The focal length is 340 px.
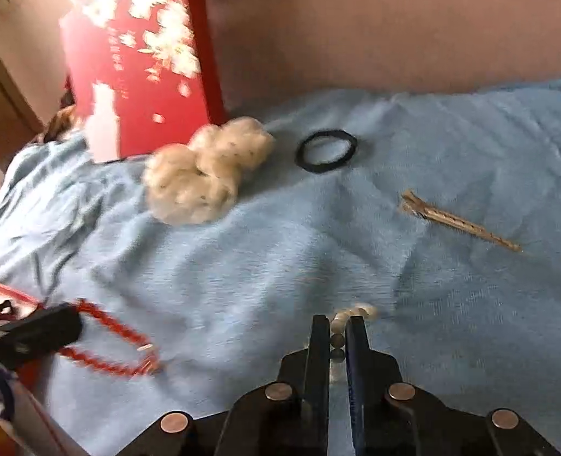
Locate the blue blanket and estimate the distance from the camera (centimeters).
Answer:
(529, 326), 13.2 centimeters

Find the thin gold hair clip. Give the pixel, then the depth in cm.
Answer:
(458,222), 18.9 cm

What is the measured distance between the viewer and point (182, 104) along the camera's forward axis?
0.339 metres

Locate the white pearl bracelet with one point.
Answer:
[367,311]

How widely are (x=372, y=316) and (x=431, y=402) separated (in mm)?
104

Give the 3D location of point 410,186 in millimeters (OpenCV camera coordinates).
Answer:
(91, -30, 222)

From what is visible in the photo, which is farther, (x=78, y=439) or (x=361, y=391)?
(x=78, y=439)

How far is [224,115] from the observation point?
0.359 meters

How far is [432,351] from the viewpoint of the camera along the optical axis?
148 mm

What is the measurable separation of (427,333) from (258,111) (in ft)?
1.056

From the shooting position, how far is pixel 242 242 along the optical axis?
0.242m

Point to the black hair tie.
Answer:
(325,151)

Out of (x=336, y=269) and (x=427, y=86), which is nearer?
(x=336, y=269)

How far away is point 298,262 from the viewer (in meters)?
0.211

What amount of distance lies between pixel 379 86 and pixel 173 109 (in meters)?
0.233

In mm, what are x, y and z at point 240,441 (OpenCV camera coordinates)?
(-10, 46, 62)

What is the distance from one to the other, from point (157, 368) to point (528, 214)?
26.2 centimetres

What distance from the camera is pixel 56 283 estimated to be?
0.309 metres

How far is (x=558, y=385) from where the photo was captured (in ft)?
0.349

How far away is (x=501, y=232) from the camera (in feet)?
0.565

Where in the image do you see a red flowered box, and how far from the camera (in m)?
(142,64), 0.329 m

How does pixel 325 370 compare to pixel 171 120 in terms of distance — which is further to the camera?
pixel 171 120

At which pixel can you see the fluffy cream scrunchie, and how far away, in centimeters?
(199,178), 27.8 centimeters
